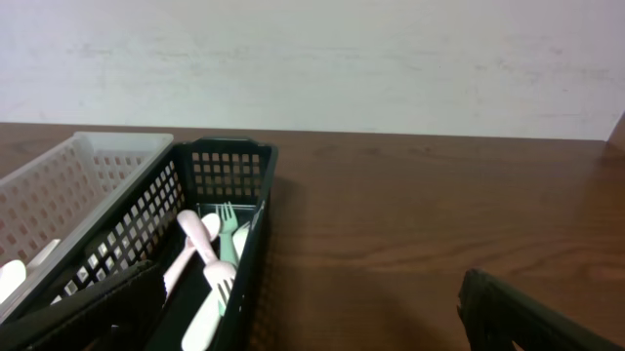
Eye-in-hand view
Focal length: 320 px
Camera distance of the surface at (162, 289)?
10.0 cm.
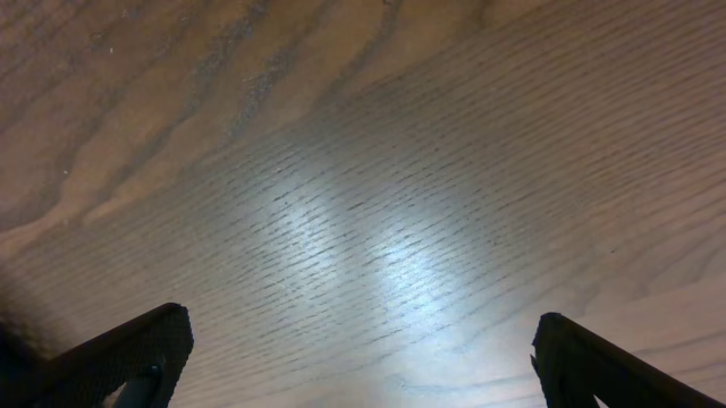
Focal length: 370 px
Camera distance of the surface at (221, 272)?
21.0 cm.
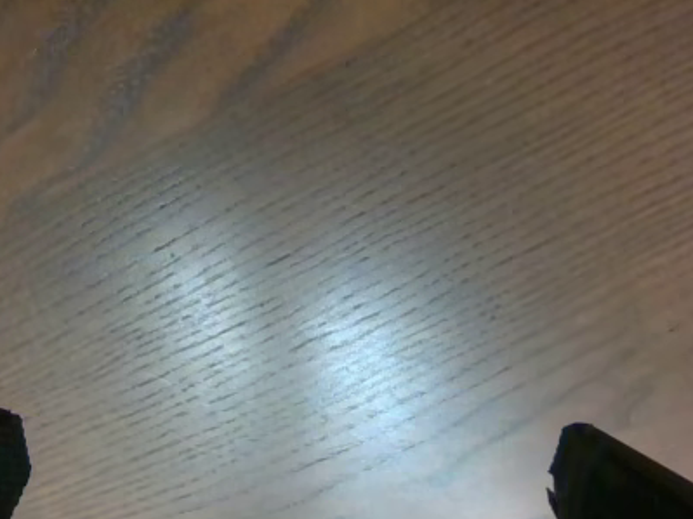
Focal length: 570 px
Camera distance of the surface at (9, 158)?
16.3 cm.
